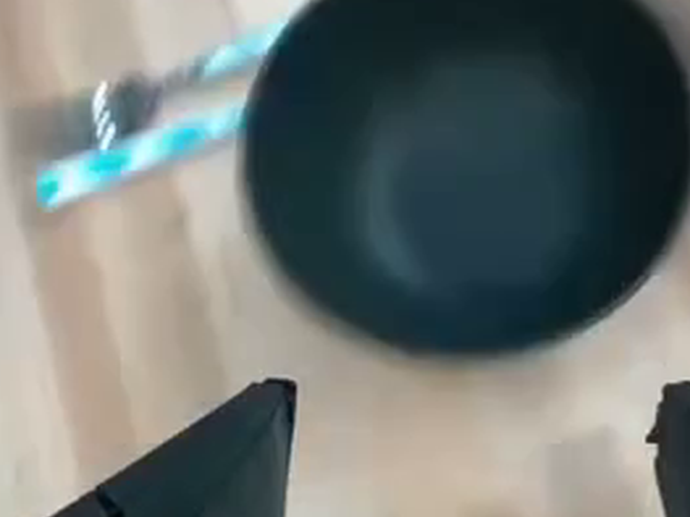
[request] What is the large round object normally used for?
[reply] Holding food
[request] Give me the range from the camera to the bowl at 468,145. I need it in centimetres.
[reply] 32.8
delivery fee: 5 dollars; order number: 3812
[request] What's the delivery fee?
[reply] 5 dollars
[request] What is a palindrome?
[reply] A palindrome is a word or phrase that reads the same forwards and backwards.
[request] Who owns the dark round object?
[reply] Can't tell from the photo
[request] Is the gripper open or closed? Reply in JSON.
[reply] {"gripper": "open"}
